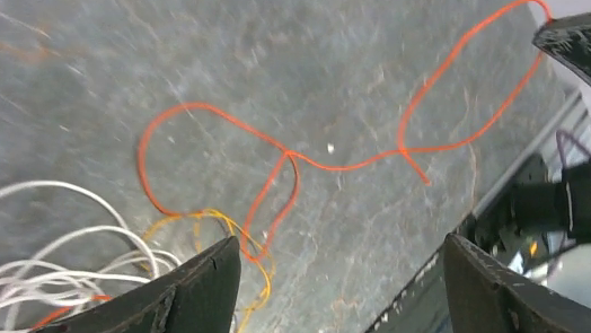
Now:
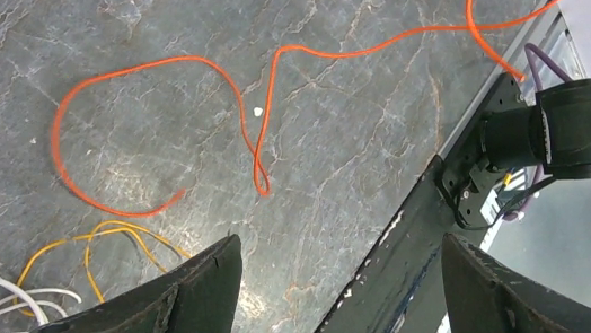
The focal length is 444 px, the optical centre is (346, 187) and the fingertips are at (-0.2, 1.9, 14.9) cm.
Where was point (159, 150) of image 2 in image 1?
[254, 163]
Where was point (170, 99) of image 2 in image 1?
[268, 126]
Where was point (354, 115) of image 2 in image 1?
[405, 166]
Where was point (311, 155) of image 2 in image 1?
[367, 191]
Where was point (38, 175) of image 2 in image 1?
[169, 165]
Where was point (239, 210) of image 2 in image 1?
[306, 224]
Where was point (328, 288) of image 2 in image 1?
[369, 309]
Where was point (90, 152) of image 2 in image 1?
[206, 155]
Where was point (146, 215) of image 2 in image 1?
[237, 210]
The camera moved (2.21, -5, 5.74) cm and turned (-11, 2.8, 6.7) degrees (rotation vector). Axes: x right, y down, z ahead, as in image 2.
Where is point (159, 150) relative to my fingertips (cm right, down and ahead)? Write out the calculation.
Match in image 1: (254, 163)
Lens distortion: small
Corrected for the turn = (254, 163) rotated by (11, -2.8, -6.7) degrees = (221, 88)
Shift in x = 221 - 159 = 62 px
Pixels from centre = 221 - 346 = -125 px
Depth = (focal length · move right - pixels from centre · move ahead) / shift = (444 · 2.21 - (-125) · 5.74) / 62 = (981.24 - (-717.5)) / 62 = 1698.74 / 62 = 27.4 cm
Right of the camera = (x - centre x) · depth / focal length = (159 - 346) · 27.4 / 444 = -11.5 cm
Down from the camera = (y - centre y) · depth / focal length = (150 - 187) · 27.4 / 444 = -2.3 cm
Offset = (right, down, depth) - fingertips = (-11.5, -2.3, 27.4) - (-0.2, 1.9, 14.9) = (-11.3, -4.2, 12.5) cm
Between the fingers? no
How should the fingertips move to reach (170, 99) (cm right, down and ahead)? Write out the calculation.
Match in image 1: (268, 126)
Lens distortion: small
Corrected for the turn = (268, 126) rotated by (11, -2.8, -6.7) degrees = (229, 46)
Shift in x = 229 - 170 = 59 px
Pixels from centre = 229 - 346 = -117 px
Depth = (focal length · move right - pixels from centre · move ahead) / shift = (444 · 2.21 - (-117) · 5.74) / 59 = (981.24 - (-671.58)) / 59 = 1652.82 / 59 = 28.0 cm
Right of the camera = (x - centre x) · depth / focal length = (170 - 346) · 28.0 / 444 = -11.1 cm
Down from the camera = (y - centre y) · depth / focal length = (99 - 187) · 28.0 / 444 = -5.5 cm
Offset = (right, down, depth) - fingertips = (-11.1, -5.5, 28.0) - (-0.2, 1.9, 14.9) = (-10.9, -7.4, 13.1) cm
Between the fingers? no
